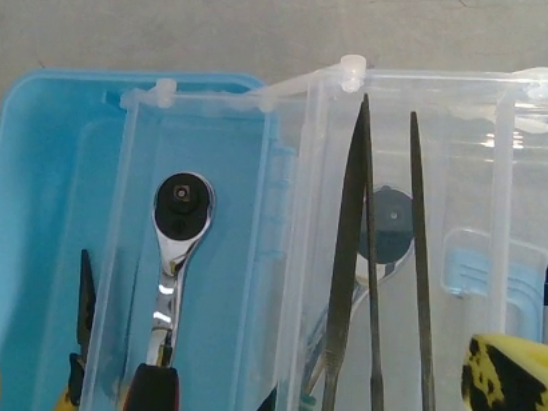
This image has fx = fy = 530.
How far away from the viewer does the ratchet @ 173,270 sit in centimetres? Format: JSON -> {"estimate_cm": 22.0}
Identify the one closer to the camera: point 145,210 or point 533,90. Format: JSON -> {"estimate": "point 533,90"}
Can you estimate how far the ratchet @ 173,270 is from point 137,19 in centimetres? Format: JSON -> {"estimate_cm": 20.1}
Q: distance between point 100,170 and point 533,90 in centimetres? Format: JSON -> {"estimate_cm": 24.9}
Is point 509,28 more remote from the camera than point 137,19? Format: JSON -> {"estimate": false}
